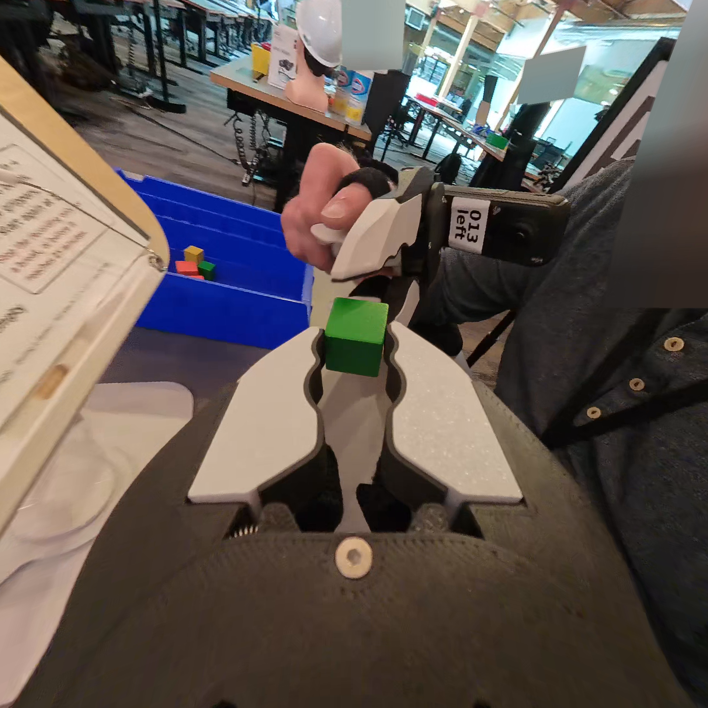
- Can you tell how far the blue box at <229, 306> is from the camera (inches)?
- 13.6 in
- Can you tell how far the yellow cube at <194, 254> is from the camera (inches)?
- 18.4 in
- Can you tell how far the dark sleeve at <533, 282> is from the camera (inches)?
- 14.8 in
